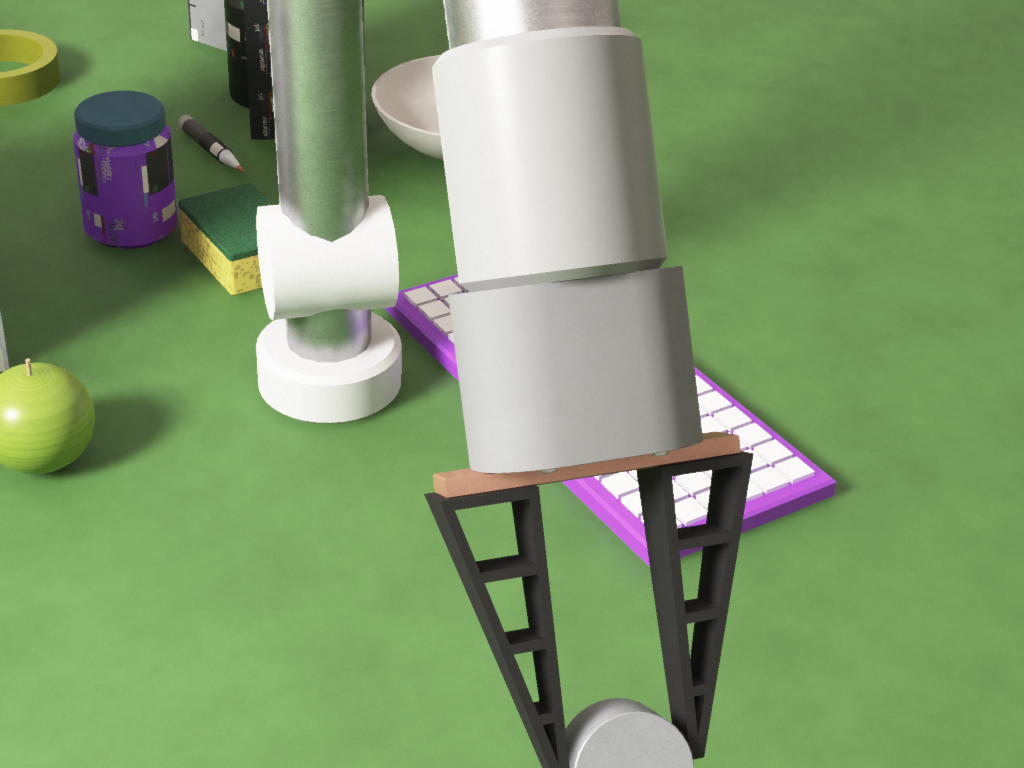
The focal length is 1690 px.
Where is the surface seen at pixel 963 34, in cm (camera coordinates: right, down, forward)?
(41.3, -32.0, 155.0)

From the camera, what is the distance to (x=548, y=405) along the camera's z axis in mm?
481

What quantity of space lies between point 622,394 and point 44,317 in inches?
27.67

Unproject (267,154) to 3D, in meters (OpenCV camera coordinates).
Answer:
(-0.188, -0.176, 1.301)

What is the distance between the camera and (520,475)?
0.496m

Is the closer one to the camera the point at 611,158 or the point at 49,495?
the point at 611,158

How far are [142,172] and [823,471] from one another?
49.9cm

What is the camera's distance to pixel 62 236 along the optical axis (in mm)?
1187

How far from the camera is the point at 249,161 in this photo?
1.291m

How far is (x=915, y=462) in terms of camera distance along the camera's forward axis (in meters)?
1.009

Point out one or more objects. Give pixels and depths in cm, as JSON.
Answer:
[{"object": "jar", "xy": [125, 169], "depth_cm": 113.5}]

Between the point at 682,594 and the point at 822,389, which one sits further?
the point at 822,389

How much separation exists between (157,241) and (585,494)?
1.307 ft

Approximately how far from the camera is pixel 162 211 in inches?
46.00

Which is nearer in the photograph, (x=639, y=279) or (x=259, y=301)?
(x=639, y=279)

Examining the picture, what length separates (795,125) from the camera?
54.32 inches

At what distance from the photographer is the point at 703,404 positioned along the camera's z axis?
1.020m

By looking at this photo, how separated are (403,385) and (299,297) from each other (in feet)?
0.368
